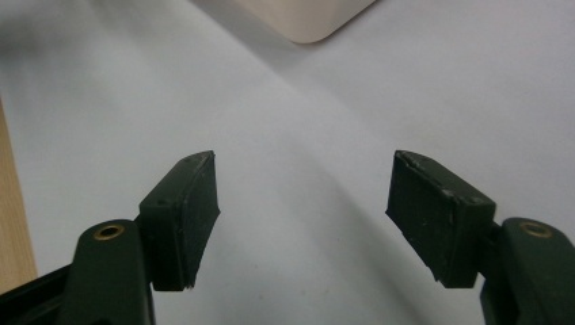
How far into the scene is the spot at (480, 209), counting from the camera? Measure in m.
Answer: ~0.068m
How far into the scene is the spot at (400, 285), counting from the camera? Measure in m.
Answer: ~0.119m
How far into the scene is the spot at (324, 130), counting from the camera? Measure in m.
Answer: ~0.163m
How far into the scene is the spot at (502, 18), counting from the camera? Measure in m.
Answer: ~0.175m
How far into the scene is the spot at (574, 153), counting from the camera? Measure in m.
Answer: ~0.129m
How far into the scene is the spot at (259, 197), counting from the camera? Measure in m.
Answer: ~0.152m
